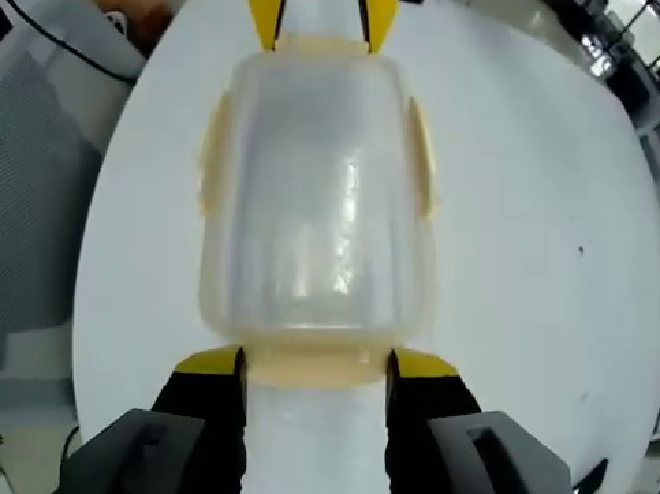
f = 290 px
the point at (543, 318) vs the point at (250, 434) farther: the point at (543, 318)
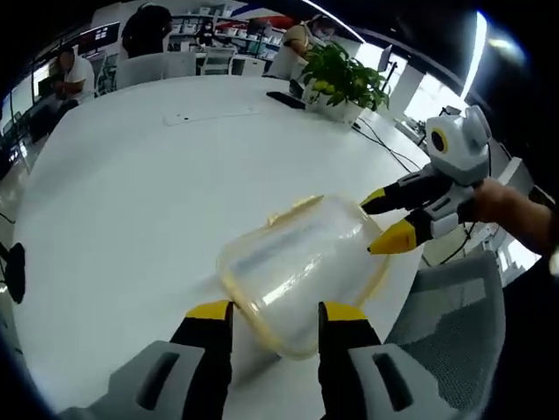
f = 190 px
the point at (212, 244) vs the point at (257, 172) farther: the point at (257, 172)
